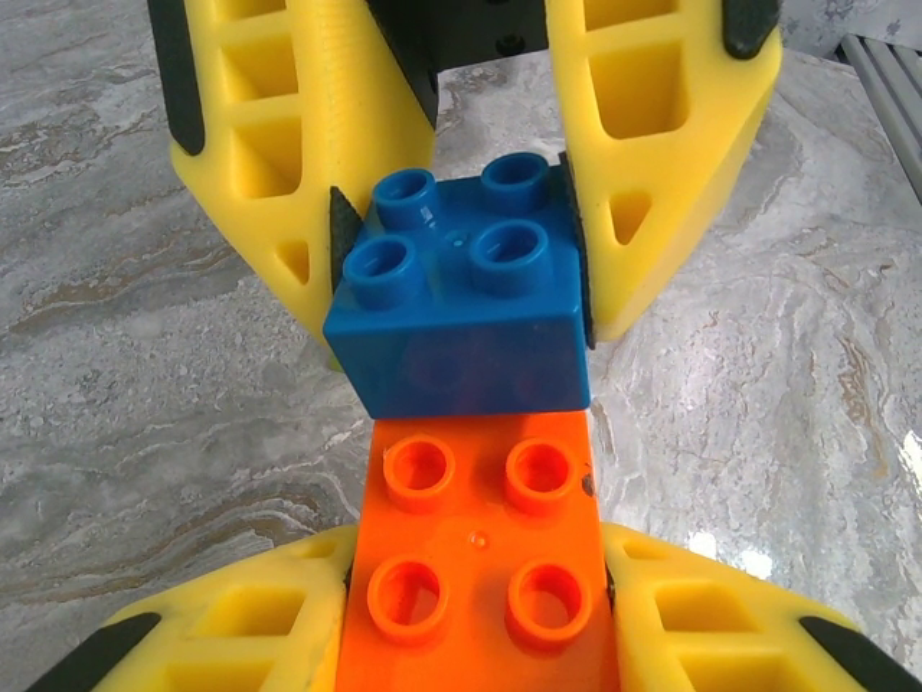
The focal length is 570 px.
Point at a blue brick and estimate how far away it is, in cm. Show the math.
Position in the image: (461, 310)
Edges: (334, 292), (584, 279)
Apparent size = √((584 - 334)² + (292 - 279)²) = 250 px
Actual size ≈ 3.1 cm
Depth = focal length × actual size / apparent size = 570 × 3.1 / 250 = 7.1 cm
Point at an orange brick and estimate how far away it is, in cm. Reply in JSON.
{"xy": [476, 548], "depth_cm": 7.0}
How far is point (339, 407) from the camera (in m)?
0.204
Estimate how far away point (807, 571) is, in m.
0.191
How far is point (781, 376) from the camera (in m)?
0.248
